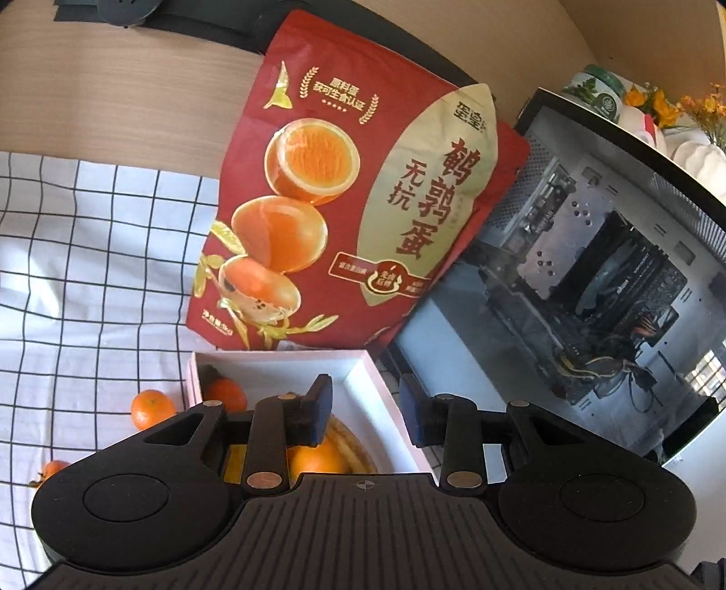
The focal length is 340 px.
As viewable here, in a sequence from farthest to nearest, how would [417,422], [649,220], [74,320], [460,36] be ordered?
[460,36]
[74,320]
[649,220]
[417,422]

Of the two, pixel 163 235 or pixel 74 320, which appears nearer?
pixel 74 320

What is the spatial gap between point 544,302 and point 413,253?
0.151 metres

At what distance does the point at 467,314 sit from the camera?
1.466ft

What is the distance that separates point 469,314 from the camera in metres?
0.450

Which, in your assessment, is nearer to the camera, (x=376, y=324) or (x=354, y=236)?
(x=354, y=236)

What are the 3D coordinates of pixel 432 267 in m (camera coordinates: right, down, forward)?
(0.072, -0.034, 0.350)

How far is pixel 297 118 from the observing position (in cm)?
23.4

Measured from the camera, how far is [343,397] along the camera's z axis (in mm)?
397

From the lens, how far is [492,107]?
0.883 feet

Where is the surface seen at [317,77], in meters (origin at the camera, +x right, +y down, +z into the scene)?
(-0.036, -0.170, 0.219)

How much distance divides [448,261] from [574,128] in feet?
0.688

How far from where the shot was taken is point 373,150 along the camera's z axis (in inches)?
10.18

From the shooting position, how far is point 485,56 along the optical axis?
0.302 meters

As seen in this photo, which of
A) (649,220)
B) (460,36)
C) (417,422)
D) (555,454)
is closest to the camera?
(555,454)

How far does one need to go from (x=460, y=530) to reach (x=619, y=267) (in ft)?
1.009

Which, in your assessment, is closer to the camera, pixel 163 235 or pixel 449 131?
pixel 449 131

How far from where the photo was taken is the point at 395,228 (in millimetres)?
304

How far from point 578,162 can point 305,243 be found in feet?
0.928

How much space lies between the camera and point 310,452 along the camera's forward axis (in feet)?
0.929

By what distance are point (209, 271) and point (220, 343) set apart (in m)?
0.090

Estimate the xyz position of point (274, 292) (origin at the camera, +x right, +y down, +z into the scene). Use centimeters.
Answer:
(-8.3, -0.7, 31.2)

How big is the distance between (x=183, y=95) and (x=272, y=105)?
0.104 m
